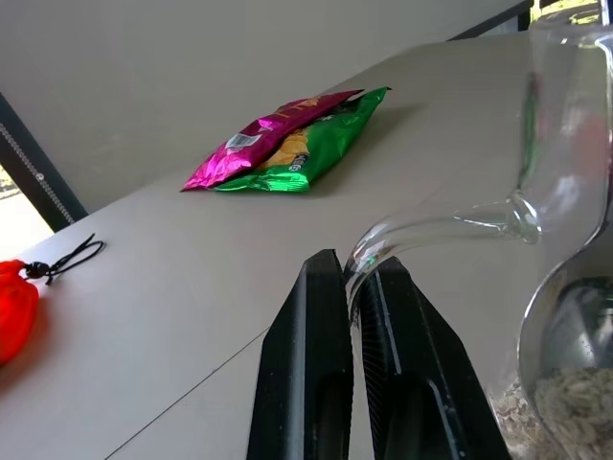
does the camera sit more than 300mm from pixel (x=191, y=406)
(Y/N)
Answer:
N
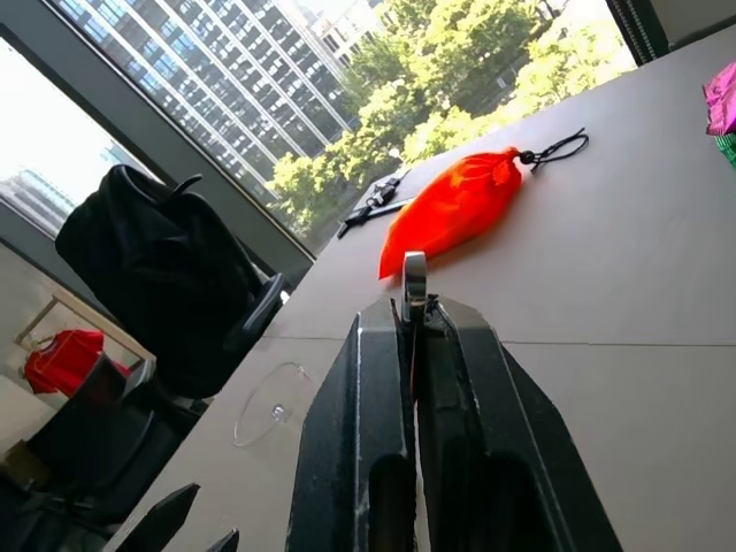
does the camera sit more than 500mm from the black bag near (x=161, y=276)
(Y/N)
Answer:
Y
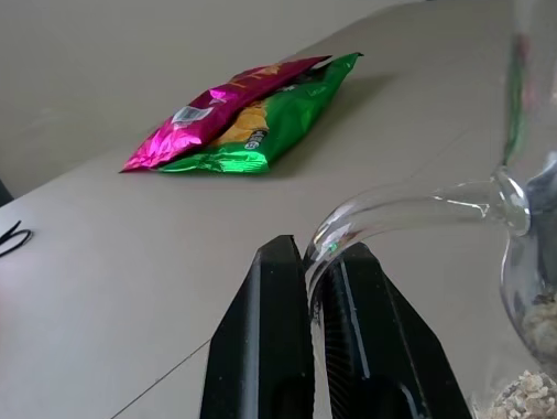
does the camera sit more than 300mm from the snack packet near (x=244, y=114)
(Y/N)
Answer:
Y
